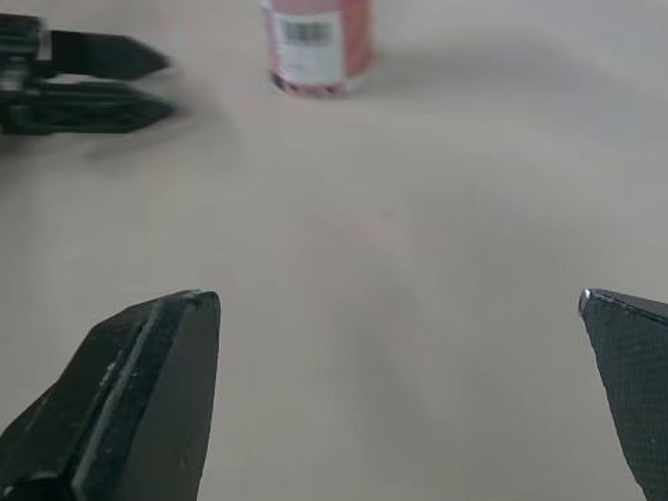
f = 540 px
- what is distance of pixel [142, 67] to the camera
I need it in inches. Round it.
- That's 14 in.
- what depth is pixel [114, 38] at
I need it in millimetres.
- About 345 mm.
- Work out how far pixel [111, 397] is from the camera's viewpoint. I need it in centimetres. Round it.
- About 6 cm.
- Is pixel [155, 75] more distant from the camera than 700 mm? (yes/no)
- No.
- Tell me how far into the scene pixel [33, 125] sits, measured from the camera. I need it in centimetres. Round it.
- It's roughly 31 cm from the lens.
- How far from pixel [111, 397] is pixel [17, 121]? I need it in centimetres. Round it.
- My estimate is 30 cm.
